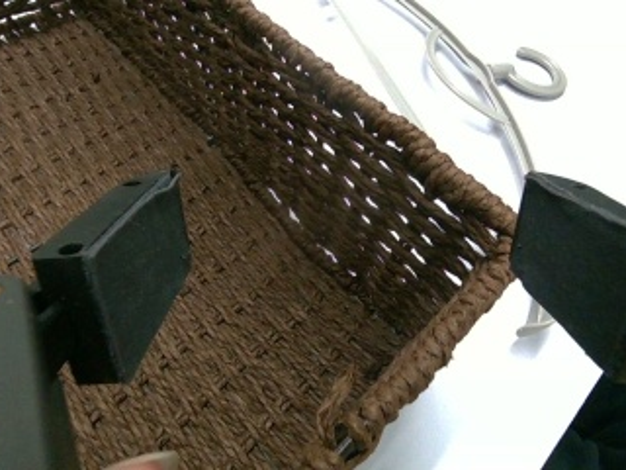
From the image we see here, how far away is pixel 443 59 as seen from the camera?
367mm

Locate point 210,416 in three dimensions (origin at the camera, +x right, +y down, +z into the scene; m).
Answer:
(-0.047, 0.084, 0.198)

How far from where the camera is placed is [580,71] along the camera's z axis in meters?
0.379

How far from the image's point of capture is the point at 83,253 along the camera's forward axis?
0.066 metres

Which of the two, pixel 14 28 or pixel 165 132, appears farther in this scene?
pixel 14 28

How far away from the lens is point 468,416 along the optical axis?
8.30 inches

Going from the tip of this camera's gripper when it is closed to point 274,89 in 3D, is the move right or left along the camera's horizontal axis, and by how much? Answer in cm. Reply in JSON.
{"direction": "left", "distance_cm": 2.5}

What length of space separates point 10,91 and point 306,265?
0.238 meters

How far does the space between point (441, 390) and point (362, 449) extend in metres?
0.136

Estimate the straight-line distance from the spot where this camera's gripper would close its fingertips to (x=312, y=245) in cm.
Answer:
13.7

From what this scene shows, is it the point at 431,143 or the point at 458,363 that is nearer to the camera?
the point at 431,143

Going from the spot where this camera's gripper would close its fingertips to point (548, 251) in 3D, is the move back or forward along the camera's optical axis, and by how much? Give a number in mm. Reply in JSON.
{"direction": "back", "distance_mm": 19}

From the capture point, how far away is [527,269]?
0.095 m

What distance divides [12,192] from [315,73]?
0.666 ft

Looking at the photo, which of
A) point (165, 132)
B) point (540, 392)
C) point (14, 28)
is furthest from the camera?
point (14, 28)

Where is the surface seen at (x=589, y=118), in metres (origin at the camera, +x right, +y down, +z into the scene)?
(0.232, -0.098, 0.346)

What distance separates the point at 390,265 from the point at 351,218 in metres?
0.028

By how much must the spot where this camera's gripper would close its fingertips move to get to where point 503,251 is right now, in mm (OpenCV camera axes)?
(50, 10, 19)

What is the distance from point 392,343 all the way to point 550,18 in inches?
15.69

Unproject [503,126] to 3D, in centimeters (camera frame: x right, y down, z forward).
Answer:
(14.8, -8.4, 32.3)

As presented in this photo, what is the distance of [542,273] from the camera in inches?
3.55

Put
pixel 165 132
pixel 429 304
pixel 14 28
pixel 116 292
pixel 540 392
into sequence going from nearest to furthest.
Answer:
1. pixel 116 292
2. pixel 429 304
3. pixel 540 392
4. pixel 165 132
5. pixel 14 28

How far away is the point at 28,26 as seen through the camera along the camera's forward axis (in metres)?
0.326

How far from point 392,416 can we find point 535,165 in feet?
0.907

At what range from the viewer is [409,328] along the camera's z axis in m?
0.213

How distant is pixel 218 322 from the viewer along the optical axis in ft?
0.726
